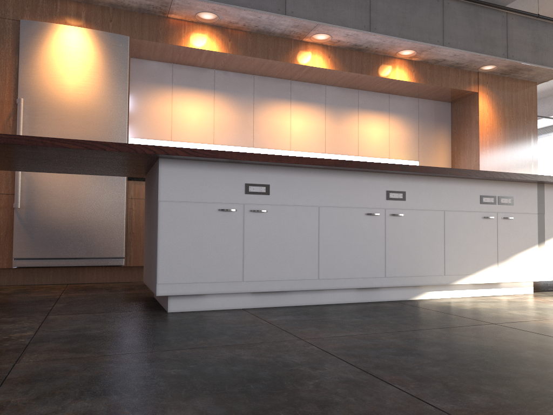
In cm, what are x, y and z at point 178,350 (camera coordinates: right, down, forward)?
(-47, 52, 188)

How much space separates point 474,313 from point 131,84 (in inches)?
169

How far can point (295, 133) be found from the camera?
6.03 m

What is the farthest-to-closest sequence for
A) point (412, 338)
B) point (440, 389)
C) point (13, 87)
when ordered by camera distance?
point (13, 87), point (412, 338), point (440, 389)

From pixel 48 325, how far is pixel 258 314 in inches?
43.3

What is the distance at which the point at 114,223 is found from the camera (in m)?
4.62

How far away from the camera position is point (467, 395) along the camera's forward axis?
4.48 ft

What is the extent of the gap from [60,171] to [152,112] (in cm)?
216

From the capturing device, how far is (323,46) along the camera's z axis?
5616 millimetres

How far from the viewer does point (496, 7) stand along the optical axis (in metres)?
5.88

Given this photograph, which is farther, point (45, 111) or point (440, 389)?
point (45, 111)

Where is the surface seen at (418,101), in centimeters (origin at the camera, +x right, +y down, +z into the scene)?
(172, -165, 677)

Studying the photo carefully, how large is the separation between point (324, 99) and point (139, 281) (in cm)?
324

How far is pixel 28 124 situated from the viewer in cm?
438

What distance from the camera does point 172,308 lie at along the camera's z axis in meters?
2.86

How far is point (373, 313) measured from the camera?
9.35 ft

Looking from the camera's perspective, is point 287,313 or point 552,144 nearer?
point 287,313

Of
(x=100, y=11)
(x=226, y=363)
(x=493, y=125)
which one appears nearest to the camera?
(x=226, y=363)

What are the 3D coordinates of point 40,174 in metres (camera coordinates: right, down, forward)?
(-2.35, -0.40, 4.39)

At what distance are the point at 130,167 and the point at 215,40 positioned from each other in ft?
8.15

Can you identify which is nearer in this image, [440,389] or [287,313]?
[440,389]

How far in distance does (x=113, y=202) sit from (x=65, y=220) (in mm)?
454

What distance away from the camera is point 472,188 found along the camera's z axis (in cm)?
368
